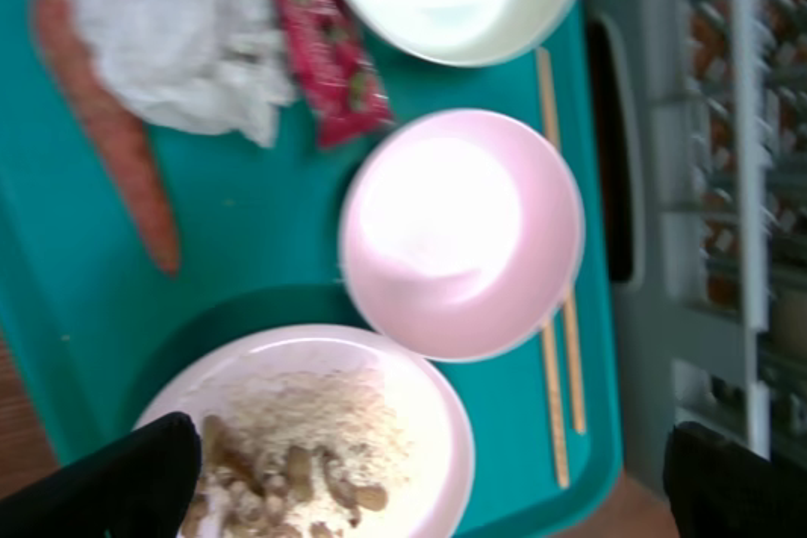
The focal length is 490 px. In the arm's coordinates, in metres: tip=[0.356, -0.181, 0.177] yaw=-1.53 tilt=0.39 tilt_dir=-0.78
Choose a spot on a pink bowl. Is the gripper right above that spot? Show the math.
Pink bowl: at (461, 229)
Spot straight below the gripper: (347, 287)
Error right in the image ≈ 0.067 m
Error up in the image ≈ 0.019 m
Image right, in the arm's axes = (cos(yaw), sin(yaw)) = (cos(-1.53), sin(-1.53)) = (0.041, -0.999)
Image up, in the arm's axes = (-sin(yaw), cos(yaw)) = (0.999, 0.041)
Move = error right · image right + error up · image up = 0.067 · (0.041, -0.999) + 0.019 · (0.999, 0.041) = (0.022, -0.066) m
Target = tip + move = (0.356, -0.181) + (0.022, -0.066) = (0.378, -0.247) m
Distance to move = √(0.022² + (-0.066)²) = 0.070 m
Lined up (within 0.02 m)? 0.070 ≥ 0.02, so no
